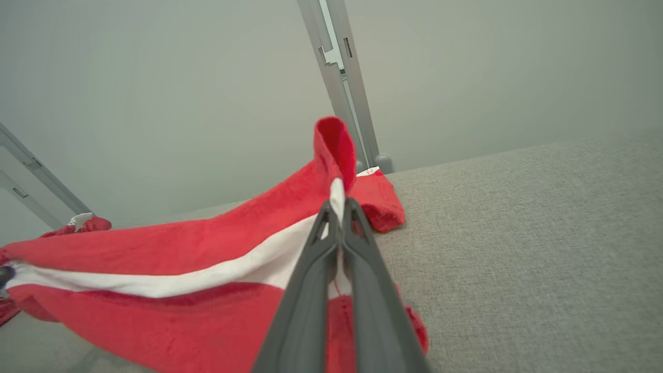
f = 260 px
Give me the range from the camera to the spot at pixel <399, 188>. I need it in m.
0.297 meters
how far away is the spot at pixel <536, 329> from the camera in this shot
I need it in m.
0.145 meters
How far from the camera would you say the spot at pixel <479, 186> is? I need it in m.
0.258 meters
